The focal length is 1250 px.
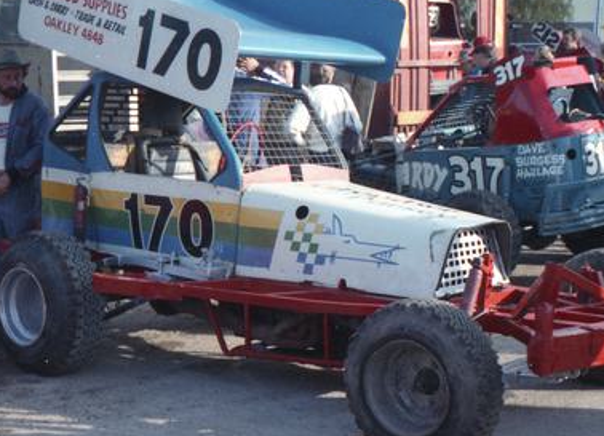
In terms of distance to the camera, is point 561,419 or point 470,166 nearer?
point 561,419

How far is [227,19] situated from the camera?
6.91 meters

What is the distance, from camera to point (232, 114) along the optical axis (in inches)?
295

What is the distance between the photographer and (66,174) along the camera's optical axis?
314 inches

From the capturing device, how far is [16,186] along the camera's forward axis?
8.52 metres

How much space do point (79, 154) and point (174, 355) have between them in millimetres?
1445

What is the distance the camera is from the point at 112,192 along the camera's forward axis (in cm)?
774

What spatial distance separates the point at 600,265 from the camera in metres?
7.27

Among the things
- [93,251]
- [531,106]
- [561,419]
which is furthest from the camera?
[531,106]

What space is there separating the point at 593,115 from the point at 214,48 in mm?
4613

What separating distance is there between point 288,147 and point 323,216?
3.12 ft

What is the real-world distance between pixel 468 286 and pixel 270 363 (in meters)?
2.02

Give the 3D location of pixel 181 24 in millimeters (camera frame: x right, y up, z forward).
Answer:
(-694, 1112, 7168)

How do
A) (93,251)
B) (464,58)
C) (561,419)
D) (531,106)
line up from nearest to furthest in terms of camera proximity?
(561,419)
(93,251)
(531,106)
(464,58)

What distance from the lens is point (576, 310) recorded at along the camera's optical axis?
676 cm

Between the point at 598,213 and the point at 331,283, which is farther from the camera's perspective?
the point at 598,213

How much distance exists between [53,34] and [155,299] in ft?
6.23

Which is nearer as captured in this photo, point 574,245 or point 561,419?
point 561,419

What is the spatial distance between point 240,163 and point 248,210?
0.30m

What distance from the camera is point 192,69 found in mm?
7111

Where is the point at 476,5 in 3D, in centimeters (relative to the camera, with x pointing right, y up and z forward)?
(257, 313, 1852)

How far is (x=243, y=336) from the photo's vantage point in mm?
7185

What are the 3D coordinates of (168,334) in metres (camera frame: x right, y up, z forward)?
(-0.92, -0.81, 8.60)
